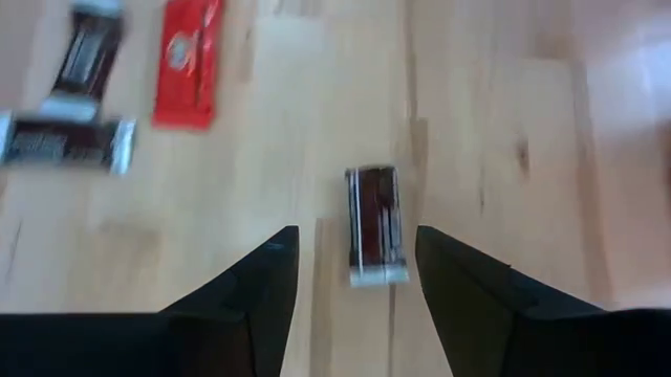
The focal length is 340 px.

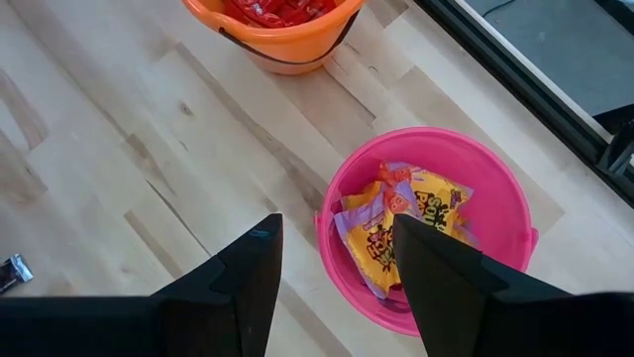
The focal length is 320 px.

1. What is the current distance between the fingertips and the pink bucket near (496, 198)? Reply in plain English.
187 mm in a straight line.
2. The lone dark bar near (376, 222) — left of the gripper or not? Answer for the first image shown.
Nope
